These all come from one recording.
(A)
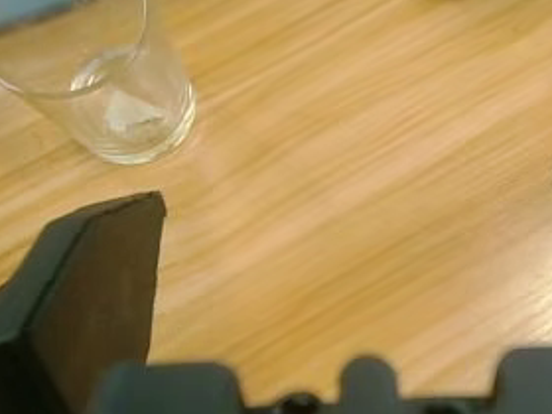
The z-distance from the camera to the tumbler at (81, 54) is 34.4 centimeters.
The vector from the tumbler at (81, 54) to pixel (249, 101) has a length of 9.6 centimeters.
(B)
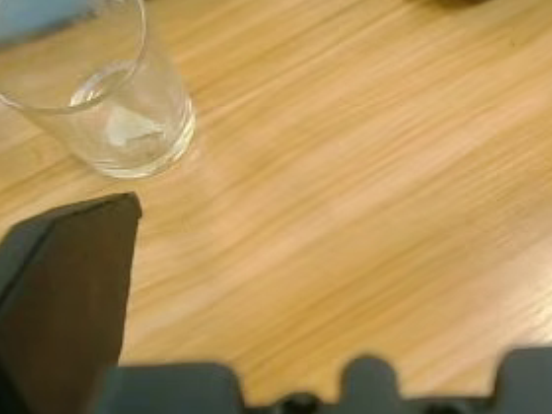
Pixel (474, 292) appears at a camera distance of 28.3 centimeters.
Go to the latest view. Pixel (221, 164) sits 32.2 centimeters from the camera.
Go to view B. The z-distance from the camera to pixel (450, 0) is 33.6 centimeters.
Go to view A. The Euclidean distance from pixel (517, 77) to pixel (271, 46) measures 13.8 centimeters.
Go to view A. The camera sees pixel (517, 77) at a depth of 31.3 centimeters.
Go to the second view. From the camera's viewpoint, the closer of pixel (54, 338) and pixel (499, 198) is pixel (54, 338).
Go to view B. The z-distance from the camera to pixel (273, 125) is 32.5 centimeters.
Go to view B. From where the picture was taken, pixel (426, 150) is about 31.0 centimeters away.
